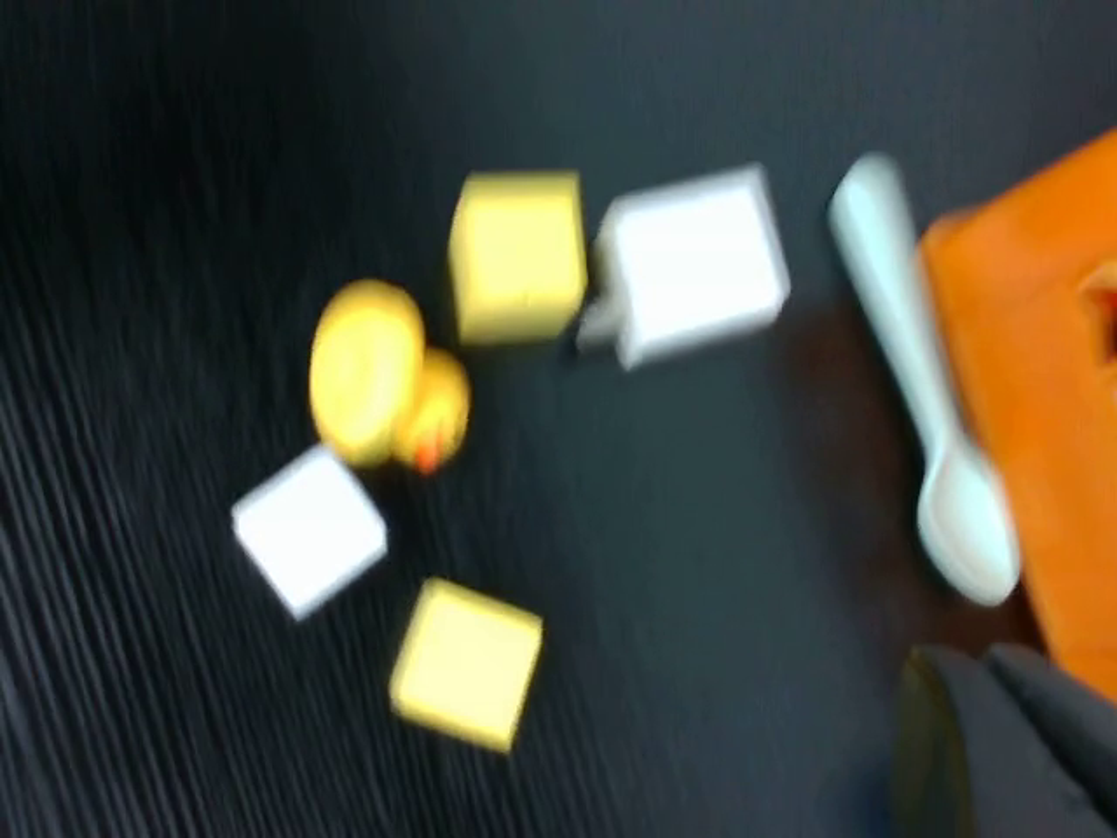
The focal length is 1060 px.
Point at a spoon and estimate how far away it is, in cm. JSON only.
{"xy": [922, 421], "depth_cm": 41.1}
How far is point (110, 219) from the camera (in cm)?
35.2
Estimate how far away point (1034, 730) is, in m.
0.096
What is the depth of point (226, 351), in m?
0.349
